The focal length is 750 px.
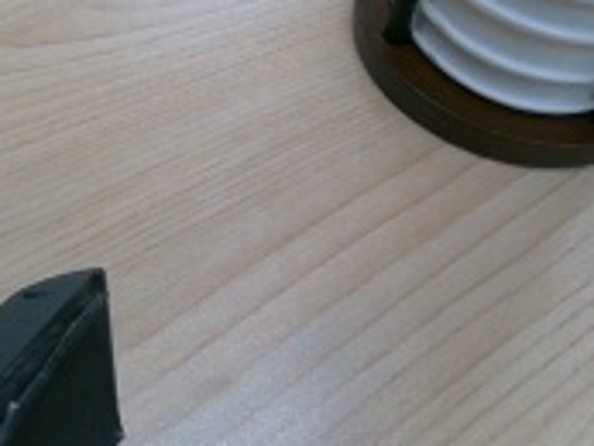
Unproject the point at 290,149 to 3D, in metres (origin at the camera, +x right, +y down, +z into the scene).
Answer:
(-0.002, -0.020, 0.211)

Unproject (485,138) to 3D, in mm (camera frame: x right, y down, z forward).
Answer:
(53, -23, 211)

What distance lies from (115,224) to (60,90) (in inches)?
1.94

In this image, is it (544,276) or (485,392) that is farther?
(544,276)

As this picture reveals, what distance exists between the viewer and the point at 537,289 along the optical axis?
19.2 cm

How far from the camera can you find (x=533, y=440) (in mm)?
169

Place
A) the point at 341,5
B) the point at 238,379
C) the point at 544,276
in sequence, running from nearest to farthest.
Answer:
the point at 238,379 < the point at 544,276 < the point at 341,5

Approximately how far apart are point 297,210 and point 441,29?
6.4cm

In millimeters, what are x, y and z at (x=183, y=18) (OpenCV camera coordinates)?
(-35, -63, 237)

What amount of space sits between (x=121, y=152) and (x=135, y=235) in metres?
0.027

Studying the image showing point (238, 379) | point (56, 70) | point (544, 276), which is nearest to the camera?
point (238, 379)

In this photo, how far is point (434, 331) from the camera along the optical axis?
18.3 cm

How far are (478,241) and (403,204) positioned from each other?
23 millimetres

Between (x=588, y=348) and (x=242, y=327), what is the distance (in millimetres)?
87

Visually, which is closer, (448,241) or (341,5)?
(448,241)

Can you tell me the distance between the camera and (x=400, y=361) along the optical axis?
177 mm

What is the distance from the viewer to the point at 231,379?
0.171 m

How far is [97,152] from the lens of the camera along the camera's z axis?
0.205 m

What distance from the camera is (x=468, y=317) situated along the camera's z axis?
18.6 cm

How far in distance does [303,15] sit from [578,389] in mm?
141

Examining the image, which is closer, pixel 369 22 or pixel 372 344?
pixel 372 344

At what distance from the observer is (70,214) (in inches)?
7.59

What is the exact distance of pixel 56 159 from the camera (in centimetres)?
20.2
